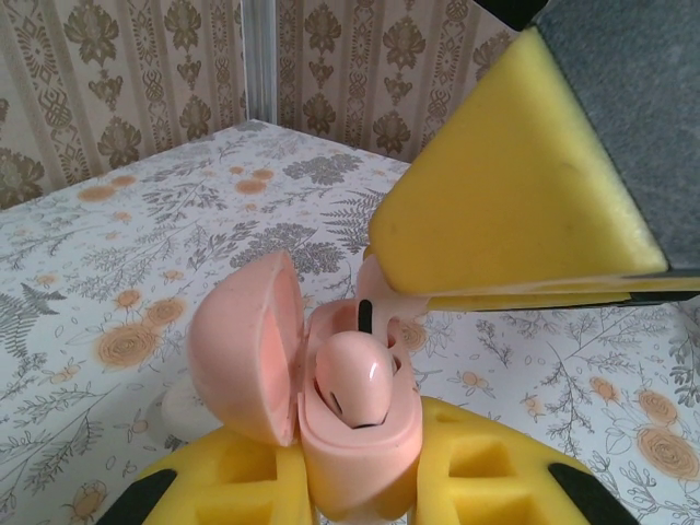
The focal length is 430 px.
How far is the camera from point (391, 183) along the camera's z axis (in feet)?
1.98

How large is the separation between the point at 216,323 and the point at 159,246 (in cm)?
41.1

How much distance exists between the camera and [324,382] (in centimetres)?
6.9

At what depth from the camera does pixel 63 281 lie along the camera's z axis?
0.38 meters

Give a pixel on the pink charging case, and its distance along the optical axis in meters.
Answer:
(362, 465), 0.062 meters

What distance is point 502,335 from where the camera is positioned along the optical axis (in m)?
0.37

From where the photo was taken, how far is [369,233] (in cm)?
7.4

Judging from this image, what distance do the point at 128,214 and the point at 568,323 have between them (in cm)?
47.5

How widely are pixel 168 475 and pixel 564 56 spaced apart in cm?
7.9

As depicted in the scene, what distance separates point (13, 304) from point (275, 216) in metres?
0.26

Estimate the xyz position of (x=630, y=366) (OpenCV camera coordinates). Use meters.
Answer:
(0.233, 0.087, 0.355)

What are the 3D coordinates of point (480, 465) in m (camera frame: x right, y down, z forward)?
(0.021, 0.033, 0.070)

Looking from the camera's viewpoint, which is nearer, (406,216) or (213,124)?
(406,216)

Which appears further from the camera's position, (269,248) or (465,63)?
(465,63)

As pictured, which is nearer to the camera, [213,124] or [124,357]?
[124,357]

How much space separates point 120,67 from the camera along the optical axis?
545 millimetres

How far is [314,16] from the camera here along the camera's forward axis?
0.68 metres

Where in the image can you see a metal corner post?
[258,60]

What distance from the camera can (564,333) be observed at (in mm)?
382
